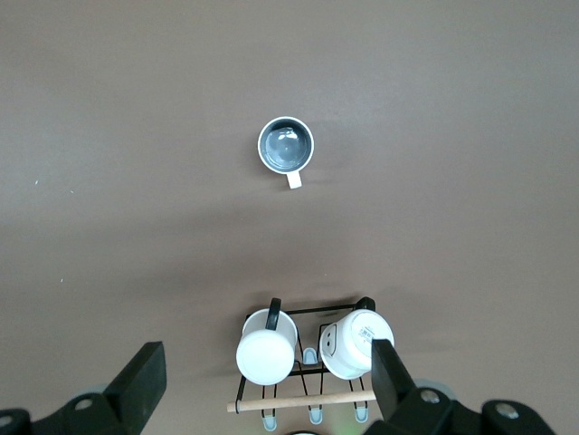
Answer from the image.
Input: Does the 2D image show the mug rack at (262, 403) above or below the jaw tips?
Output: below
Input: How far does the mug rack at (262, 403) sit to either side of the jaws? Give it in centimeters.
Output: 3.1 cm to the left
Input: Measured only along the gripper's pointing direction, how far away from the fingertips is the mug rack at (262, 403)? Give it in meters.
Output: 0.344 m
